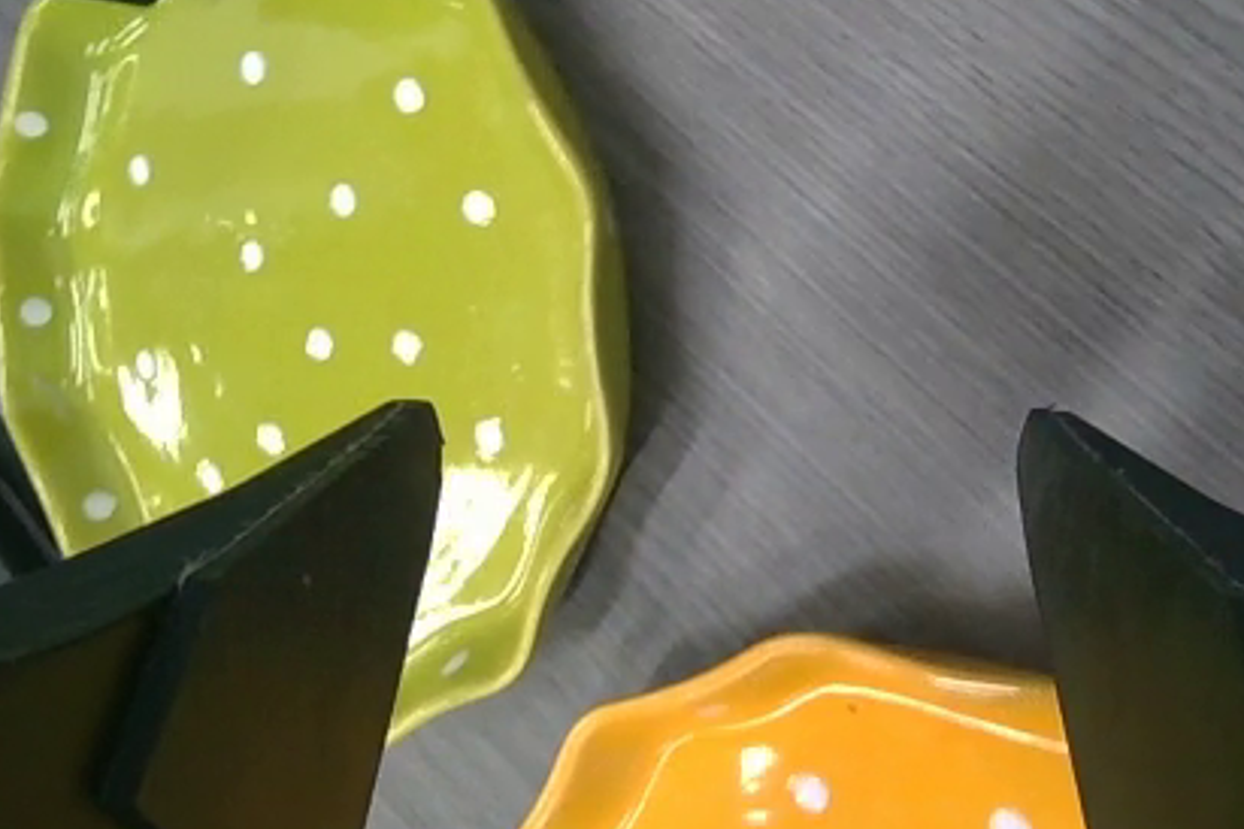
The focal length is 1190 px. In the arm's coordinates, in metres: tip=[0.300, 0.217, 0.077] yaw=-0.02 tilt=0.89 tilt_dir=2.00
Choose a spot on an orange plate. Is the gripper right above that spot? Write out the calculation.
Orange plate: at (833, 824)
Where the gripper would land: (913, 362)
Gap right in the image: about -0.011 m
Gap up in the image: about -0.085 m
Image right, in the arm's axes = (cos(yaw), sin(yaw)) = (cos(-0.02), sin(-0.02)) = (1.000, -0.020)
Image up, in the arm's axes = (-sin(yaw), cos(yaw)) = (0.020, 1.000)
Move = gap right * image right + gap up * image up = -0.011 * (1.000, -0.020) + (-0.085) * (0.020, 1.000) = (-0.013, -0.085) m
Target = tip + move = (0.300, 0.217) + (-0.013, -0.085) = (0.287, 0.132) m
Distance to move = sqrt((-0.013)^2 + (-0.085)^2) = 0.086 m
Lined up (within 0.02 m)? 0.086 >= 0.02, so no
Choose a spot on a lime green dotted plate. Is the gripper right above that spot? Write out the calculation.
Lime green dotted plate: at (295, 195)
Where the gripper would land: (913, 362)
Gap right in the image: about -0.143 m
Gap up in the image: about 0.028 m
Image right, in the arm's axes = (cos(yaw), sin(yaw)) = (cos(-0.02), sin(-0.02)) = (1.000, -0.020)
Image up, in the arm's axes = (-sin(yaw), cos(yaw)) = (0.020, 1.000)
Move = gap right * image right + gap up * image up = -0.143 * (1.000, -0.020) + 0.028 * (0.020, 1.000) = (-0.142, 0.031) m
Target = tip + move = (0.300, 0.217) + (-0.142, 0.031) = (0.158, 0.248) m
Distance to move = sqrt((-0.142)^2 + 0.031^2) = 0.145 m
Lined up (within 0.02 m)? 0.145 >= 0.02, so no
